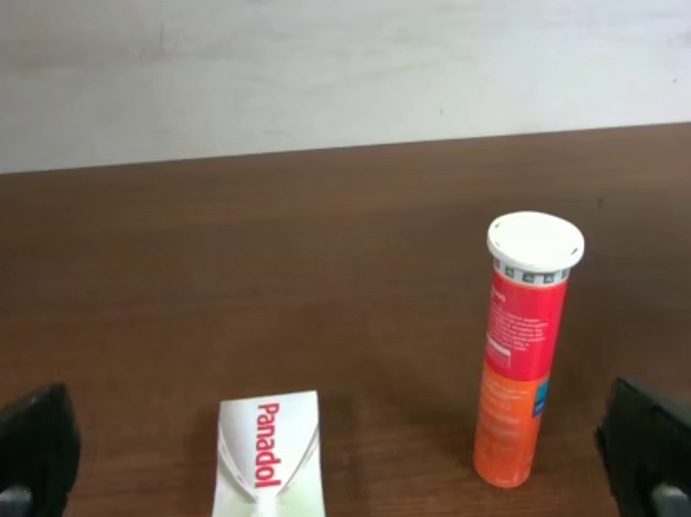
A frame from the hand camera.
To place the white box located at x=266, y=425 at the white cap located at x=537, y=243, the robot would have to move it horizontally to the right in the image.
Looking at the image, the white cap located at x=537, y=243 is positioned relative to the white box located at x=266, y=425 in this vertical direction: up.
